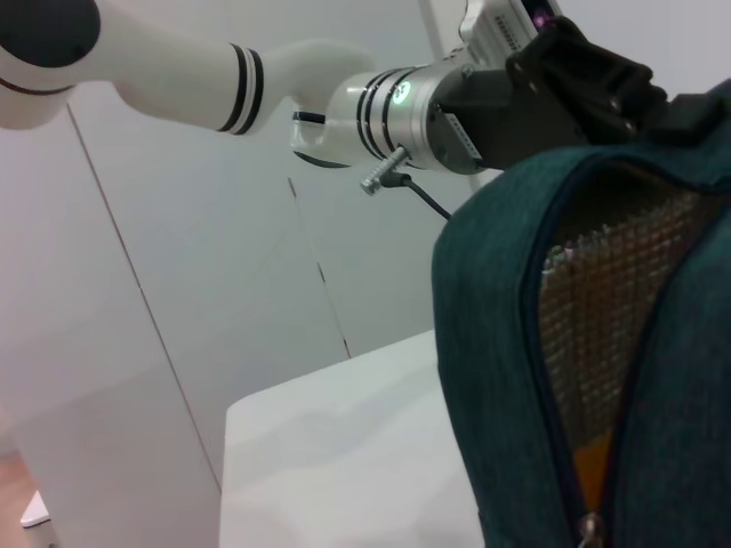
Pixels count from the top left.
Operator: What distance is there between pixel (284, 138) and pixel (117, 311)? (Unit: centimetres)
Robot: My estimate is 47.5 centimetres.
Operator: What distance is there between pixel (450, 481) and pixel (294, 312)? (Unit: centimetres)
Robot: My estimate is 99.5 centimetres.
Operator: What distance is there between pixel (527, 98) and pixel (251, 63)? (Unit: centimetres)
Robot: My estimate is 22.8 centimetres.
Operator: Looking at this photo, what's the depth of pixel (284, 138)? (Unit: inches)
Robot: Looks like 53.9 inches.
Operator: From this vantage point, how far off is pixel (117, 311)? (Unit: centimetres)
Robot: About 137.4 centimetres from the camera.
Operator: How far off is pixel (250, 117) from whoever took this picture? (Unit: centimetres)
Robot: Around 47.6 centimetres.
